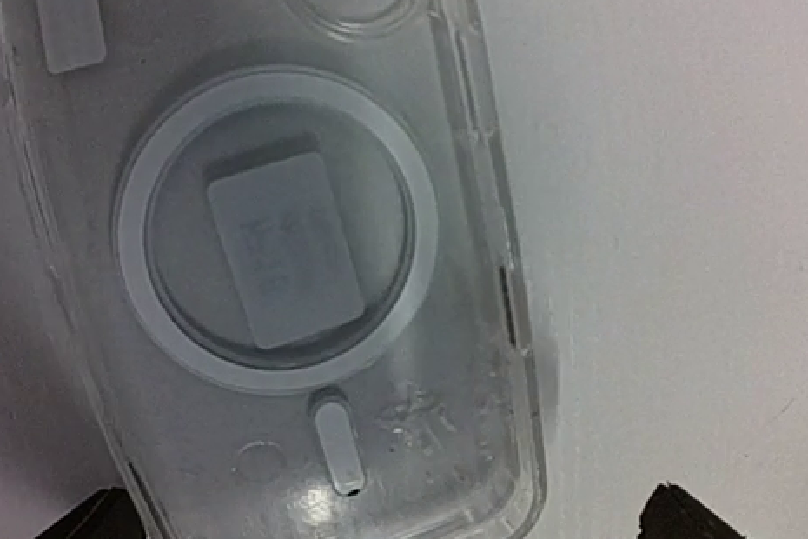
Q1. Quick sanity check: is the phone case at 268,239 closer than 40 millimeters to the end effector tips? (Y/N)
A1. N.

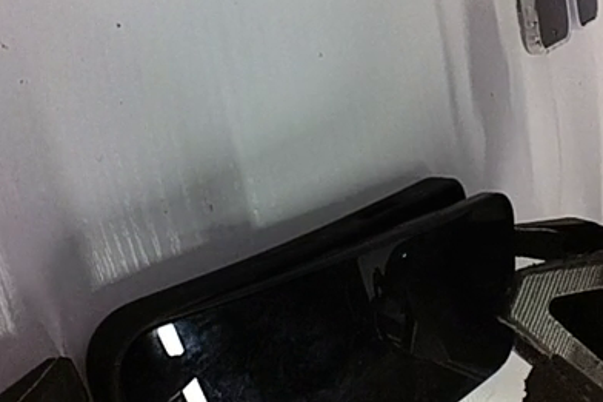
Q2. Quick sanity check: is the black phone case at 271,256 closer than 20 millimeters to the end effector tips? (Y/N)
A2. N.

